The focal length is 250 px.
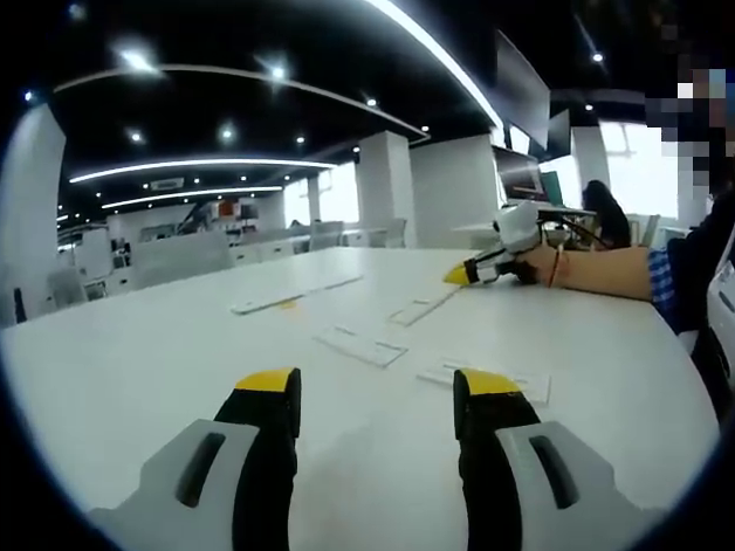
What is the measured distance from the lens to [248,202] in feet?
18.187

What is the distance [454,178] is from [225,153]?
15.002ft

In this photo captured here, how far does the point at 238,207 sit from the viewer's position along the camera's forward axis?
524.3 cm

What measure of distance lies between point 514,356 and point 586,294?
0.263 metres

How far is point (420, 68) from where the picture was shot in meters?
2.320

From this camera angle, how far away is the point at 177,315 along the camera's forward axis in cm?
43.4

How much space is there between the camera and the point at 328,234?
263.0cm

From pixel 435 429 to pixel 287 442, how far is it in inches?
4.34

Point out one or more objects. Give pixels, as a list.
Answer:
- white table (132, 381)

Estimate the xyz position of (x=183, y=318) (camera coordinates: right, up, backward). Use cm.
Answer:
(-39.1, -9.3, -41.4)

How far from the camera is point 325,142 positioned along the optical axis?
4.454 m

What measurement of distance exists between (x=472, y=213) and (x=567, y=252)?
443.7 centimetres

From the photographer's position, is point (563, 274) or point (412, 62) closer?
point (563, 274)

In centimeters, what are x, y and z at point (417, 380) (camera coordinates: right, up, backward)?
(4.4, -9.4, -20.4)

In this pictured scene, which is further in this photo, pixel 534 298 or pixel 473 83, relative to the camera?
pixel 473 83

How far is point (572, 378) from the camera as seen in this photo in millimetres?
146

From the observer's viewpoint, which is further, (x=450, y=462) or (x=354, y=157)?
(x=354, y=157)

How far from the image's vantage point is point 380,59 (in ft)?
6.947
